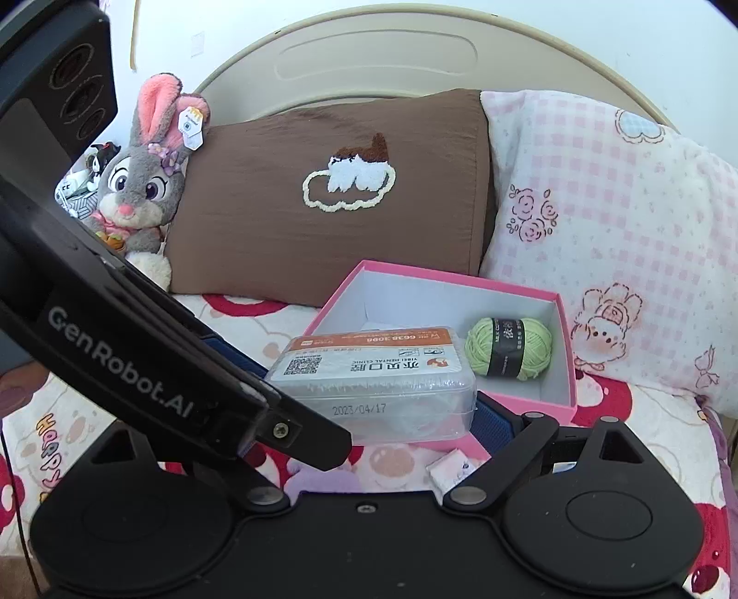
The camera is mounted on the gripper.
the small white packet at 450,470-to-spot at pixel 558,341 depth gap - 5.2cm
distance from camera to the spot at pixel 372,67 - 48.3cm
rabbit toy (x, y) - 143,184
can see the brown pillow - true
